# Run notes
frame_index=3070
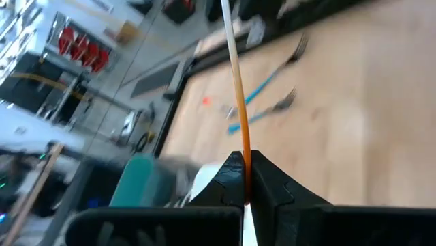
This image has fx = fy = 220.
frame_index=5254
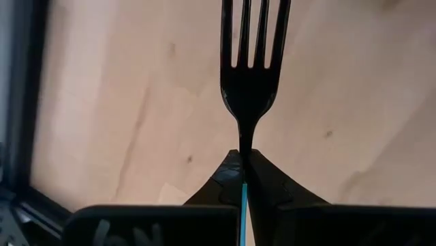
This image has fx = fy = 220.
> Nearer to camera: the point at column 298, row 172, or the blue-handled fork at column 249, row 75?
I'd say the blue-handled fork at column 249, row 75.
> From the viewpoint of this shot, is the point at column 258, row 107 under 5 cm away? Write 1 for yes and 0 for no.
0
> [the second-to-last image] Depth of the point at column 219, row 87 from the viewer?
The camera is 60.9 cm from the point at column 219, row 87.
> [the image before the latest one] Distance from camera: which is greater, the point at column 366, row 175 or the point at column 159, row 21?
Looks like the point at column 159, row 21.
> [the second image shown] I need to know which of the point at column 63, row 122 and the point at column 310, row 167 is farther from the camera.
Probably the point at column 63, row 122.
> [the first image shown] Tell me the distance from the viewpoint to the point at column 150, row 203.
It's about 49.6 cm away.
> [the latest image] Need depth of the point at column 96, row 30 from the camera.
About 19.8 cm.
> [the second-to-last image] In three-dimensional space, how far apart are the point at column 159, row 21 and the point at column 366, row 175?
Best guess: 565.5 cm.
